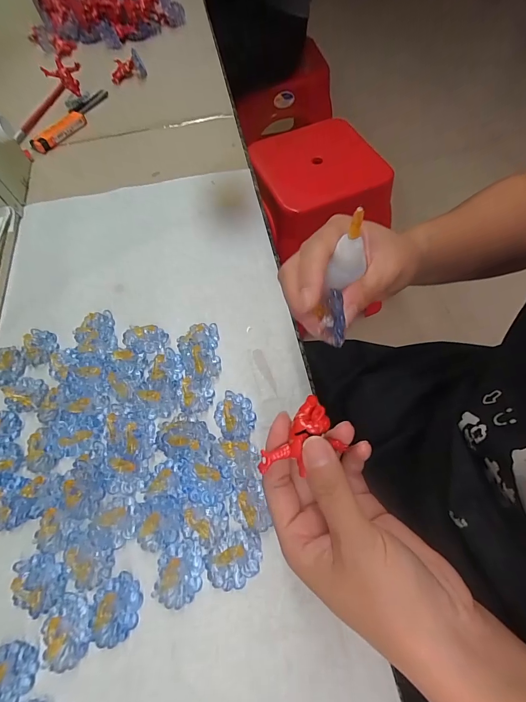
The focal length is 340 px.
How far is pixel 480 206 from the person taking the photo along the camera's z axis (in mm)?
306

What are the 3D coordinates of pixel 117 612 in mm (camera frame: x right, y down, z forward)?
(-92, 165, 214)

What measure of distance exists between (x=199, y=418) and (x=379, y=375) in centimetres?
20.8

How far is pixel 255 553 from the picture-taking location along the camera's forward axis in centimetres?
22.5

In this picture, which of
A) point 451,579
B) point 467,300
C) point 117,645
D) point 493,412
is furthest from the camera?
point 467,300

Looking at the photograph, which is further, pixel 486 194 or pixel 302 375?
pixel 486 194

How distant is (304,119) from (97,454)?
45.67 inches

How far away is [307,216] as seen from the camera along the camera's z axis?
0.737 m

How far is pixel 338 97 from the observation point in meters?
1.300

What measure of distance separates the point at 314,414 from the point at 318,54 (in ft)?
4.299

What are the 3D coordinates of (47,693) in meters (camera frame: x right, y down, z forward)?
(-0.126, 0.200, 0.198)

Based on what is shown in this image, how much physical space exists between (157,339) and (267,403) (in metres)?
0.114

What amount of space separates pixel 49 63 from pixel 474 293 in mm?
751

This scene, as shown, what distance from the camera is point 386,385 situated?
0.364m

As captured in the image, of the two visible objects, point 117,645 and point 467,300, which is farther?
point 467,300

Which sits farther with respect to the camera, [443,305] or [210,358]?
[443,305]

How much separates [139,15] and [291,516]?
76.1cm

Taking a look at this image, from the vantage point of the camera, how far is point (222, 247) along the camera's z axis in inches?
13.85

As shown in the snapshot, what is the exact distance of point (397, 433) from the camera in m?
0.324

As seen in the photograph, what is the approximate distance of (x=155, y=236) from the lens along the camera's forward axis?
0.362 m

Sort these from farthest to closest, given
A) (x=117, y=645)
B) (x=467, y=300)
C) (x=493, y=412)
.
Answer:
(x=467, y=300), (x=493, y=412), (x=117, y=645)

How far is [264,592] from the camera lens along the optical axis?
216 millimetres

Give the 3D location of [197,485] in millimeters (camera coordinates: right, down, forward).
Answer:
(-47, 97, 243)
